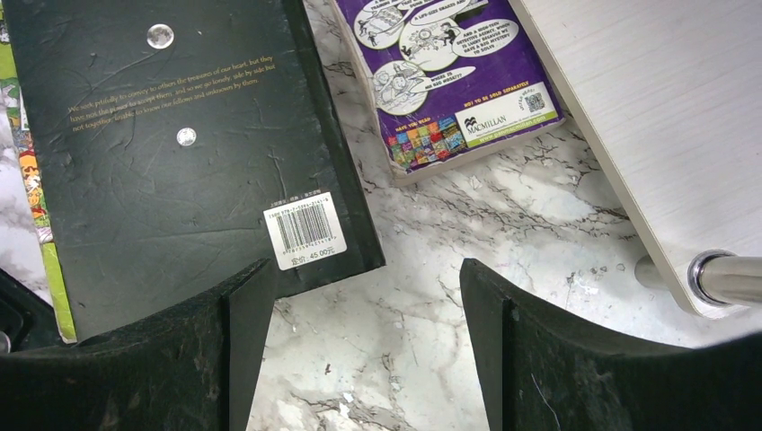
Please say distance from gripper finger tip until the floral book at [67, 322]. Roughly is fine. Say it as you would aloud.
sixteen centimetres
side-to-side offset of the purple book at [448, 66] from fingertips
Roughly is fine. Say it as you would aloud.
six centimetres right
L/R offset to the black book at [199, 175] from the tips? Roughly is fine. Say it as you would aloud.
nine centimetres left
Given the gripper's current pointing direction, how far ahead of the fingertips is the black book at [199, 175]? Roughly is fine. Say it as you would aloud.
six centimetres
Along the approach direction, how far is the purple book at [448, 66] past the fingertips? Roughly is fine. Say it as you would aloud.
nineteen centimetres
